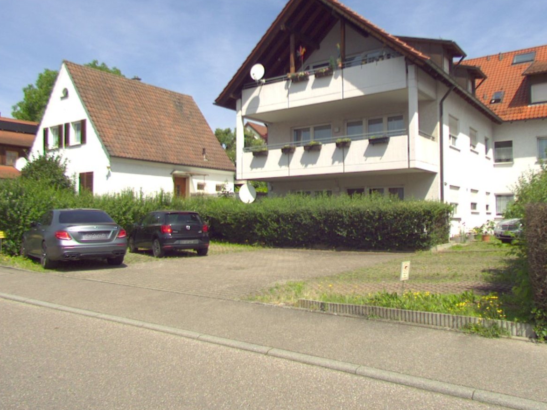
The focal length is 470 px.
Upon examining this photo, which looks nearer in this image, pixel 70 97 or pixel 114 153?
pixel 114 153

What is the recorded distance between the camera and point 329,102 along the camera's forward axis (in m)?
17.6

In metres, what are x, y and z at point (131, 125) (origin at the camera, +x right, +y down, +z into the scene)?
(-7.75, -4.24, 25.57)

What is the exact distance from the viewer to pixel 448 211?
49.5 ft

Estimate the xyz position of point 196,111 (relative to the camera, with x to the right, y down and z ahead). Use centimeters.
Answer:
(-523, -621, 3187)

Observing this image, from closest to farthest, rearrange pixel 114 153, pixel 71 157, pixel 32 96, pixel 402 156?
pixel 402 156 → pixel 114 153 → pixel 71 157 → pixel 32 96

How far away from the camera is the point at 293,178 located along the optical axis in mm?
19751

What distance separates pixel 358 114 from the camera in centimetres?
1936

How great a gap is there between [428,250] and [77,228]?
33.4 ft

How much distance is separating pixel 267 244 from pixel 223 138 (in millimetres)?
25085

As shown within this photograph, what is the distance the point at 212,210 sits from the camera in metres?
20.8

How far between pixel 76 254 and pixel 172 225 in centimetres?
364

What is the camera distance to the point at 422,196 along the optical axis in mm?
17679

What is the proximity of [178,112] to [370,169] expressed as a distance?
17183mm

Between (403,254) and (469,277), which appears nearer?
(469,277)

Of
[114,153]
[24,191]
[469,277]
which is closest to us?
[469,277]

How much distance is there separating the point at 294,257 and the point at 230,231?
5.99 metres

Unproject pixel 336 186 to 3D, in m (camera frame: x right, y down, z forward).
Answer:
(2.73, -0.76, 19.91)

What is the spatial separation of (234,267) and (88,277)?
376cm

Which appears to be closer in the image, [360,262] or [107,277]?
[107,277]

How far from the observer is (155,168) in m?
25.0

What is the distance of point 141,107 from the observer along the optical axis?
2742 cm

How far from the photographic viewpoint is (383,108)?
61.2ft
